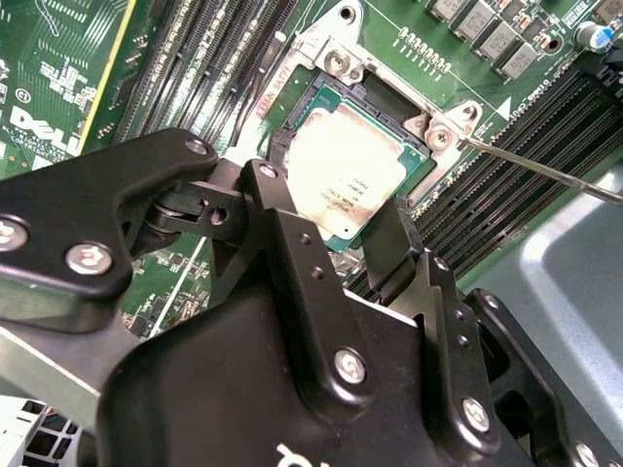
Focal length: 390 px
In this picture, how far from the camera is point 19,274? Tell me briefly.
Looking through the camera, point 19,274 is about 2 inches away.

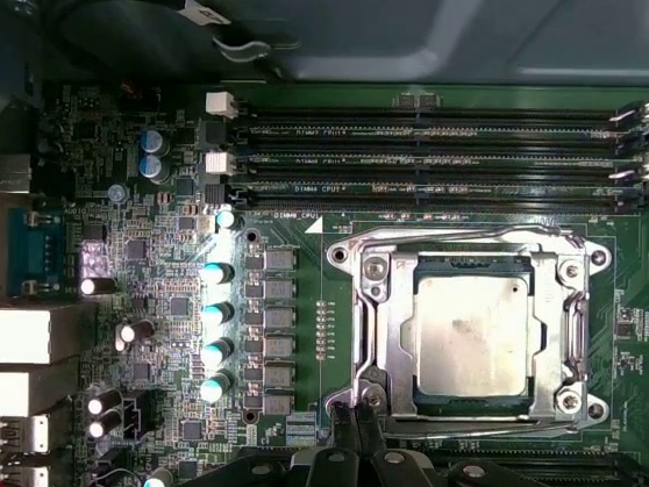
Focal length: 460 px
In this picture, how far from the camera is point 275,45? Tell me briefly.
Looking through the camera, point 275,45 is about 6 inches away.

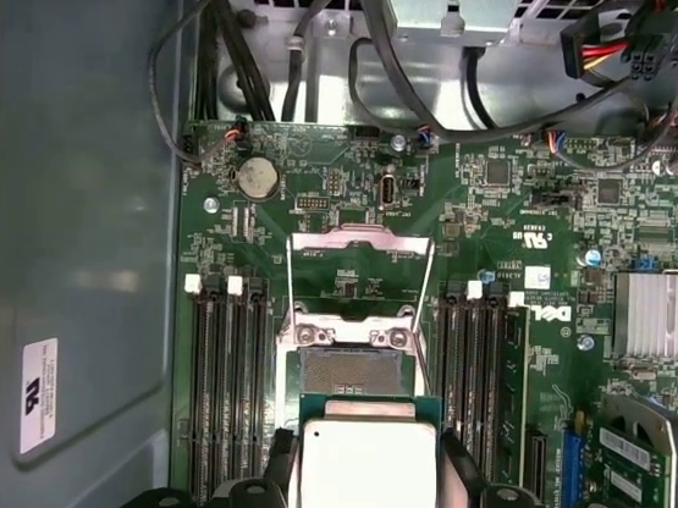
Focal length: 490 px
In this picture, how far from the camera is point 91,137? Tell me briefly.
Looking through the camera, point 91,137 is about 6 inches away.

